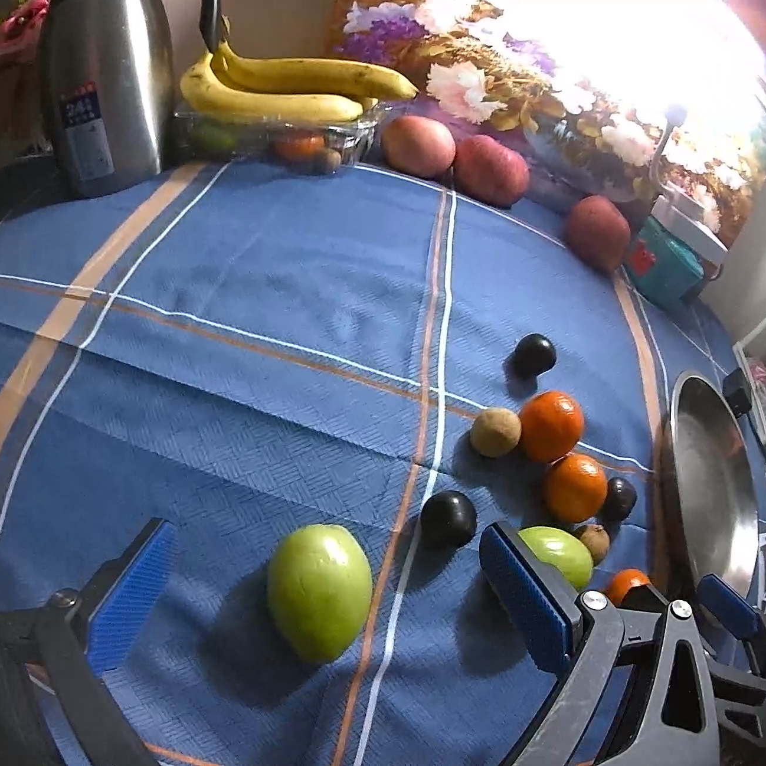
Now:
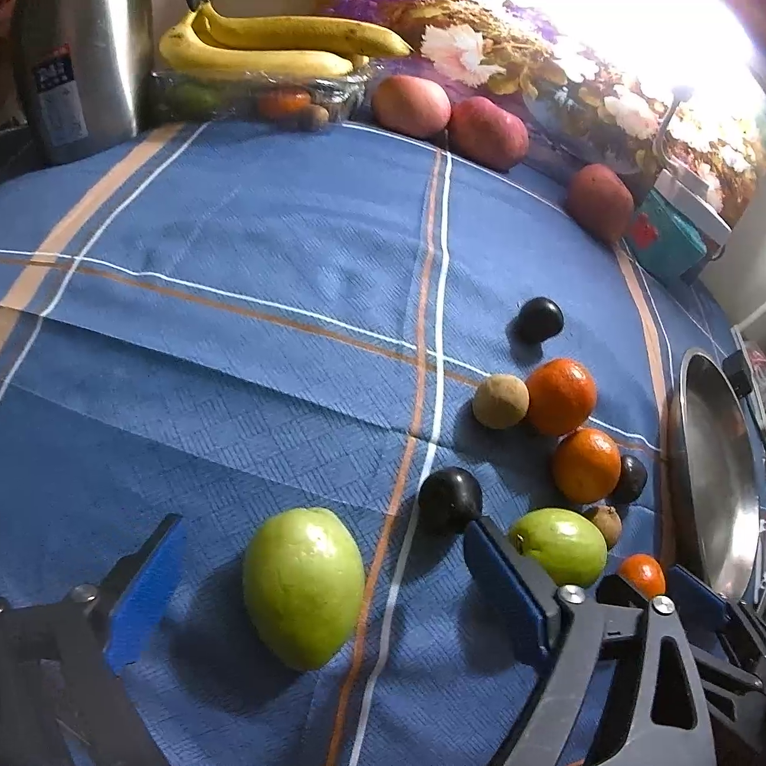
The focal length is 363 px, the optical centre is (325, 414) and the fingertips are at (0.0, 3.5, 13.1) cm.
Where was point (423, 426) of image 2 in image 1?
[425, 455]
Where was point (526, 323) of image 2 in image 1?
[521, 359]
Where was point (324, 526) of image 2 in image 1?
[339, 539]
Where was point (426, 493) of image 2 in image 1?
[428, 513]
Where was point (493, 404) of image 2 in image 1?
[487, 435]
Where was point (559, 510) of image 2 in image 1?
[548, 528]
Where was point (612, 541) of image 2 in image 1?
[599, 556]
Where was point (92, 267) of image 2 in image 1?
[126, 304]
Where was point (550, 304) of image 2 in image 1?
[543, 341]
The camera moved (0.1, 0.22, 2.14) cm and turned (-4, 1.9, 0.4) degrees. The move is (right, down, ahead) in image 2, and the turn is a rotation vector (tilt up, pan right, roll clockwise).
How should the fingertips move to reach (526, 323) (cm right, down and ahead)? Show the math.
In image 1: (521, 359)
Lens distortion: too large to triangulate
Depth by eye ≈ 16.7 cm
Right of the camera ≈ 10.7 cm
Down from the camera ≈ -4.8 cm
From the fingertips = (right, down, depth) - fingertips = (10.7, -4.8, 16.7) - (0.0, 3.5, 13.1) = (10.7, -8.3, 3.6) cm
Between the fingers? no
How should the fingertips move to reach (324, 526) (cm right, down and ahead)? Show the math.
In image 1: (339, 539)
Lens distortion: too large to triangulate
Depth by eye ≈ 10.1 cm
Right of the camera = (x - centre x) · depth / focal length = (324 - 325) · 10.1 / 363 = 0.0 cm
Down from the camera = (y - centre y) · depth / focal length = (526 - 414) · 10.1 / 363 = 3.1 cm
From the fingertips = (right, down, depth) - fingertips = (0.0, 3.1, 10.1) - (0.0, 3.5, 13.1) = (0.0, -0.4, -3.0) cm
Between the fingers? maybe
